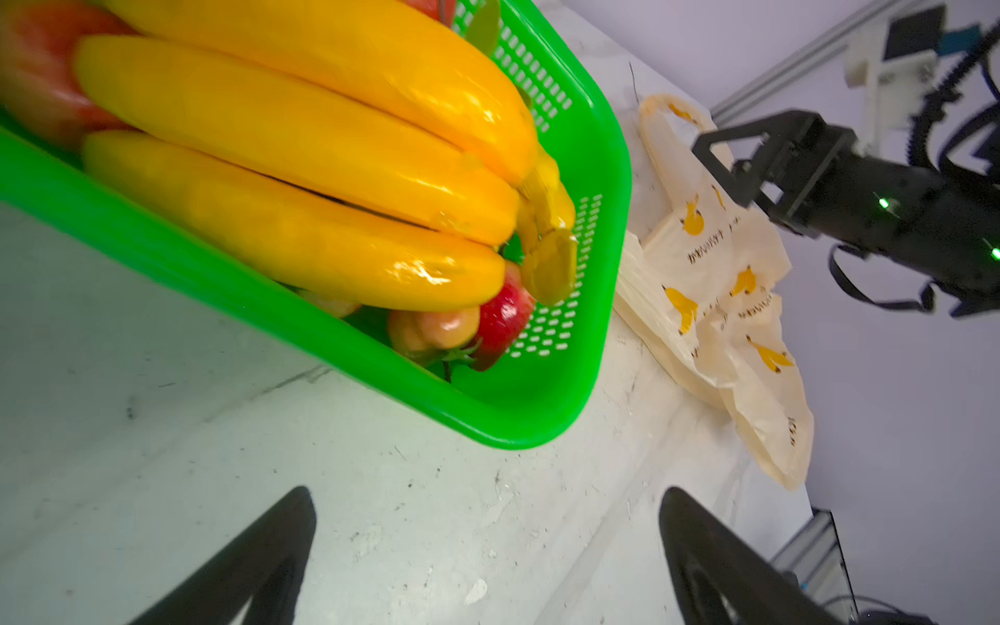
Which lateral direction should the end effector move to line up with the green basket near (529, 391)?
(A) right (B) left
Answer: (A)
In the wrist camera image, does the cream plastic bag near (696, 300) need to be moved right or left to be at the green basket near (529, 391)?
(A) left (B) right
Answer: (A)
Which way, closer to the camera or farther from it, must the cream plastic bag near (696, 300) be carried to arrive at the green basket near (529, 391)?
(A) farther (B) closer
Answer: (B)
